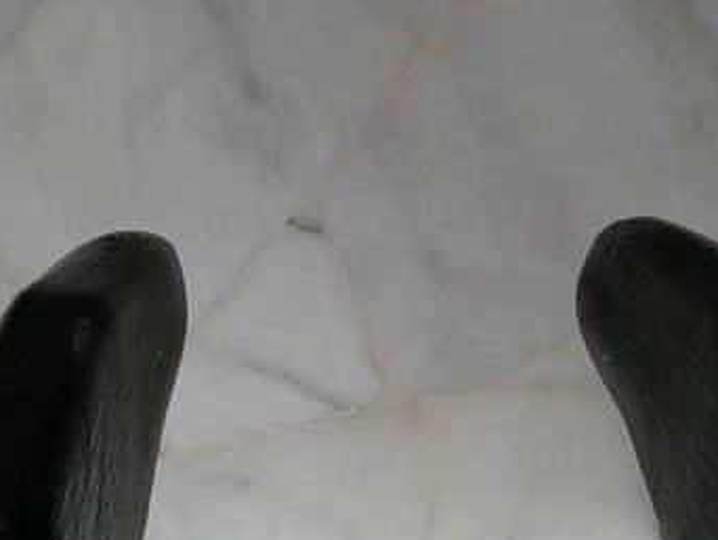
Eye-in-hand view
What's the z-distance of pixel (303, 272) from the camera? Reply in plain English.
Its depth is about 28.6 in.
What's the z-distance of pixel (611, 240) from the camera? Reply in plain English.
Its depth is about 4.2 in.
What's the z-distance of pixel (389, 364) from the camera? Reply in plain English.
Its depth is about 28.1 in.
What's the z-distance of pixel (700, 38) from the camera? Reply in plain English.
Its depth is about 26.8 in.
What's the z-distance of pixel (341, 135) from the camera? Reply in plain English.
Its depth is about 28.5 in.
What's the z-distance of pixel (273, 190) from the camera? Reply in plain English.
Its depth is about 28.9 in.
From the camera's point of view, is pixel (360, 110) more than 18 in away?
Yes.
